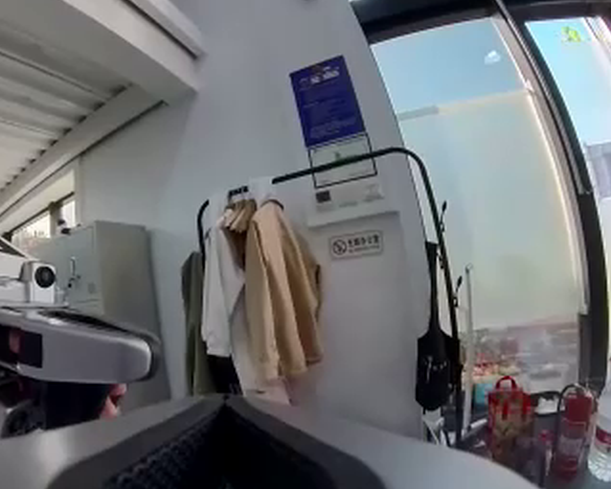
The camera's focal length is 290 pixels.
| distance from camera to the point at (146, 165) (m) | 1.79 |
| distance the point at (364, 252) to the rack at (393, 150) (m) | 0.48 |
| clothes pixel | (269, 279) |
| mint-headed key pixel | No mint-headed key visible. |
